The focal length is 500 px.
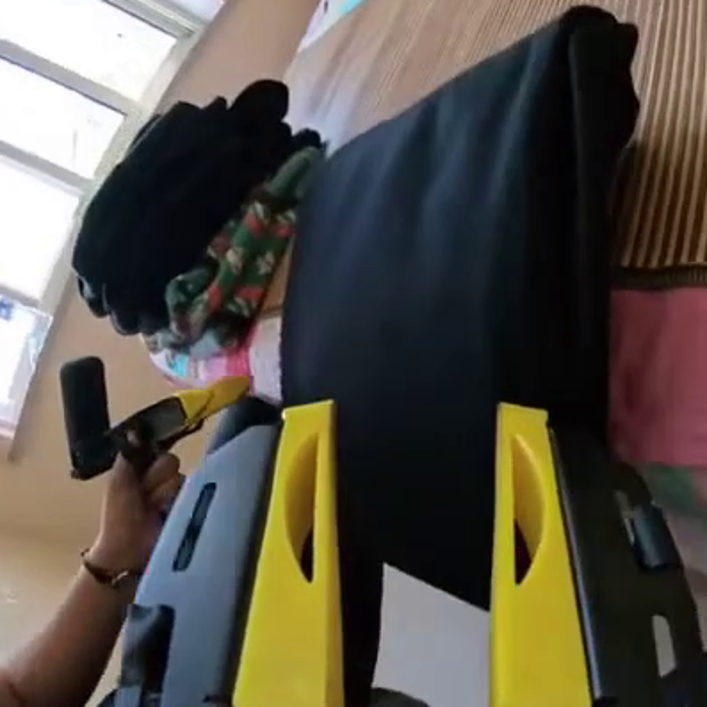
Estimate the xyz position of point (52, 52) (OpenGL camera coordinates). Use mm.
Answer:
(-1089, 1103, -1466)

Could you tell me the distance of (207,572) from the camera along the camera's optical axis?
75mm

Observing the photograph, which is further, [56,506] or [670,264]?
[56,506]

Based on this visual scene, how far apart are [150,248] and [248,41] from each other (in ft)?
4.70

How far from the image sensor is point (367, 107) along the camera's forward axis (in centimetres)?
60.3

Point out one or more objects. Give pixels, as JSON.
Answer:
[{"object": "pants", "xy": [460, 298]}]

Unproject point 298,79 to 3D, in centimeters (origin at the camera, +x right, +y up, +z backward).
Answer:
(-13.4, 62.5, -105.8)

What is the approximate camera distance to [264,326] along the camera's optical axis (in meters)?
0.56

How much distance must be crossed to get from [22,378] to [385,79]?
54.82 inches

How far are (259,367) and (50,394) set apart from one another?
1.20 meters

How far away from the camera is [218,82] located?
5.132ft

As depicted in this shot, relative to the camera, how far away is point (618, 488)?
8.3cm

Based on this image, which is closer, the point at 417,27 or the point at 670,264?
the point at 670,264

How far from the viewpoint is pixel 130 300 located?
0.58 m

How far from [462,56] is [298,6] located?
1.61 m

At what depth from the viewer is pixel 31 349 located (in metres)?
1.40

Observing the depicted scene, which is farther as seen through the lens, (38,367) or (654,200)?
(38,367)

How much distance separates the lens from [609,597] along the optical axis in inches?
2.50
